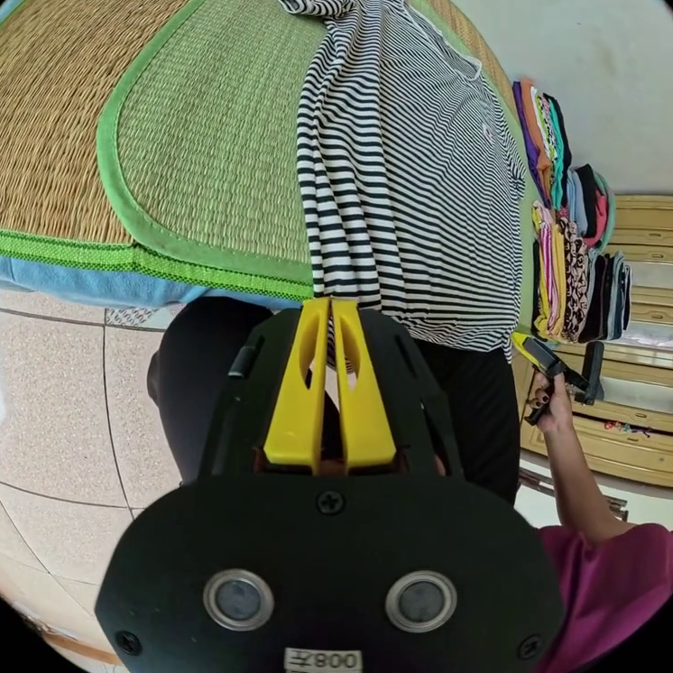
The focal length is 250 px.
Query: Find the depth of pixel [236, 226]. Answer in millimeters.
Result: Close to 183 mm.
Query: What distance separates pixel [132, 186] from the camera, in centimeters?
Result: Somewhere near 12.7 cm.
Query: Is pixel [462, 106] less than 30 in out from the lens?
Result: Yes.
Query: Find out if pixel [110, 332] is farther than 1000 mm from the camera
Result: No.
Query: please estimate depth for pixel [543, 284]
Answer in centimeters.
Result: It's about 75.1 cm away.
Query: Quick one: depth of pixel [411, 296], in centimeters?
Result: Close to 33.3 cm.
